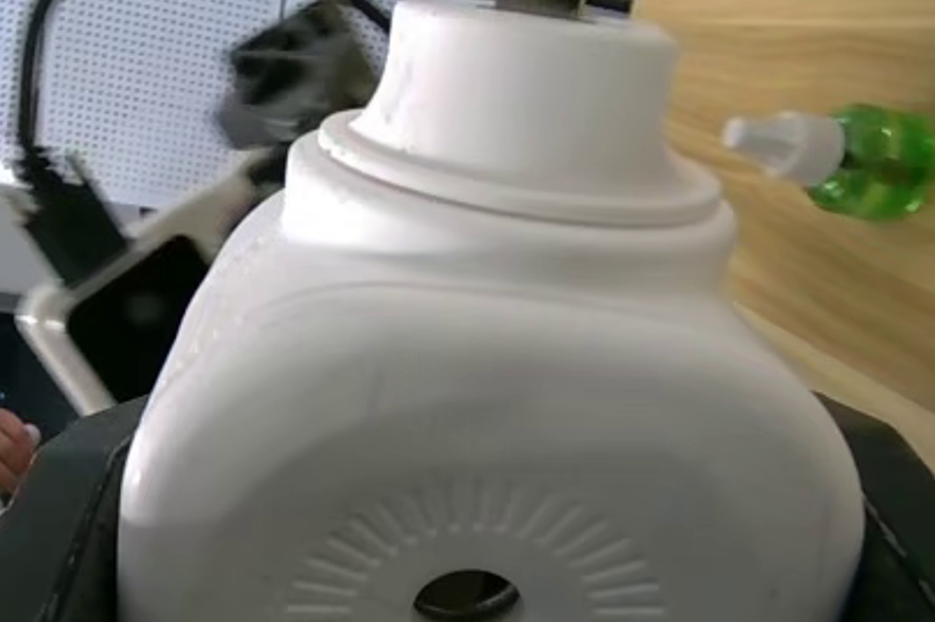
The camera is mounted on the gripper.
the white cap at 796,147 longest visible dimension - 4.7 centimetres
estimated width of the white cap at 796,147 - 2.5 centimetres
